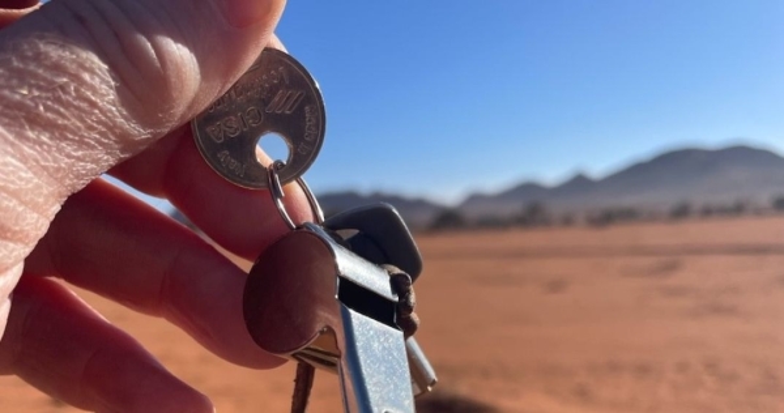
Operator: Report the depth value at the metal key ring at (x=280, y=195). Answer in centimeters. Reply in plain English.
Robot: The camera sees the metal key ring at (x=280, y=195) at a depth of 22.1 cm.
